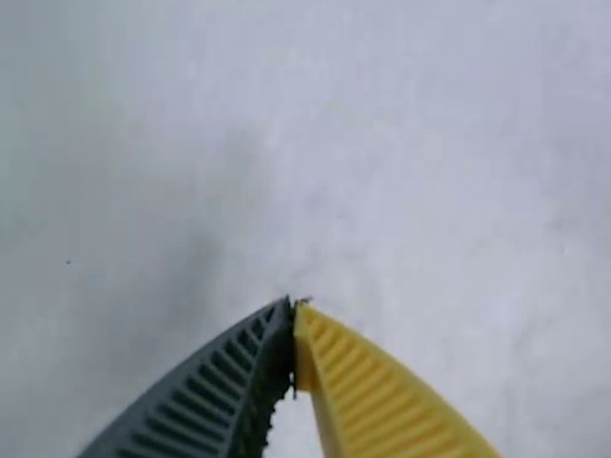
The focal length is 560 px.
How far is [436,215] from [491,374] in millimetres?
47

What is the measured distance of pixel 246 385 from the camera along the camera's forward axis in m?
0.10

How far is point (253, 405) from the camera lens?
98mm

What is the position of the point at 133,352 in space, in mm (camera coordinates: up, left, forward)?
(-33, 46, 154)

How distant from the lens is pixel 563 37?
6.84 inches

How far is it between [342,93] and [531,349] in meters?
0.09

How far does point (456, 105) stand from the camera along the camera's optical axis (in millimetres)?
169

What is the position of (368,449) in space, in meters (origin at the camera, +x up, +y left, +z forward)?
(-0.034, -0.010, 0.087)

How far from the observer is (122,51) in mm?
170

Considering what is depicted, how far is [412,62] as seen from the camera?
0.17 meters

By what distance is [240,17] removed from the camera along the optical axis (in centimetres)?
17.3

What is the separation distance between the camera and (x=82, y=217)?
0.520 ft

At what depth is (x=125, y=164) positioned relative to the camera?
0.532ft

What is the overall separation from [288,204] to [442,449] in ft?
0.29

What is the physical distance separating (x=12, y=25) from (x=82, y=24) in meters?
0.02

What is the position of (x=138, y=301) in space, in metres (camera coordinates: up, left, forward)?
(-0.020, 0.046, 0.156)

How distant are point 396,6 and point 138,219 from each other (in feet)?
0.34
